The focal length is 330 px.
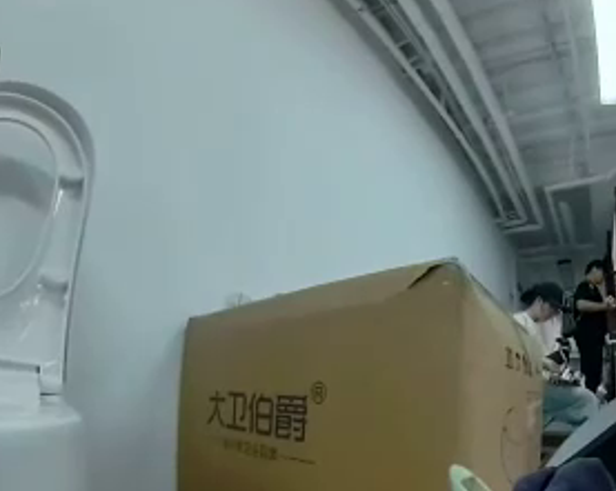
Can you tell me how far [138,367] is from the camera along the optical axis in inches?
33.47

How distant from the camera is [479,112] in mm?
2328

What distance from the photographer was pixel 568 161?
2.740 metres

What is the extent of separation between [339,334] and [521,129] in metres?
3.042

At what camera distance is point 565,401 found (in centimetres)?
118.2

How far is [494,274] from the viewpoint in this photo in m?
3.068

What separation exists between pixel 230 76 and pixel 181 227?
1.927 feet

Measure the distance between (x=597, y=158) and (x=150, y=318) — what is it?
11.995 feet

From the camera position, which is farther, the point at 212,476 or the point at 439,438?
the point at 212,476

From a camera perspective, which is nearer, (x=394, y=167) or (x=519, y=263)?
(x=394, y=167)

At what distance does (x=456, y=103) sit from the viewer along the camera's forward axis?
7.903 feet

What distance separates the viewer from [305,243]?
1363 millimetres

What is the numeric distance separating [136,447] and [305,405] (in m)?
0.566

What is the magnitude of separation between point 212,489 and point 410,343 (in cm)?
58.6

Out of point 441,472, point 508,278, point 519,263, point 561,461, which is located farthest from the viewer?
point 519,263

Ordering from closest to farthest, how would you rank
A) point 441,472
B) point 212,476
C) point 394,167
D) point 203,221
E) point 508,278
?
1. point 441,472
2. point 212,476
3. point 203,221
4. point 394,167
5. point 508,278

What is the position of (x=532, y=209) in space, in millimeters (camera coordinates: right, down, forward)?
(2245, -515, 3082)

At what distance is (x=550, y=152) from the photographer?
9.012ft

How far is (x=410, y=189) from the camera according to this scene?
2.067 metres

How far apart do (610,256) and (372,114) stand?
3.534 metres

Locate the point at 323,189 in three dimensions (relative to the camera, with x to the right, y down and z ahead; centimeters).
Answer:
(6.0, -23.2, 150.3)

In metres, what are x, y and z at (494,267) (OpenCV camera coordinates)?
(1.847, 0.140, 3.097)

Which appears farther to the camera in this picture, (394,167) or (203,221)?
(394,167)
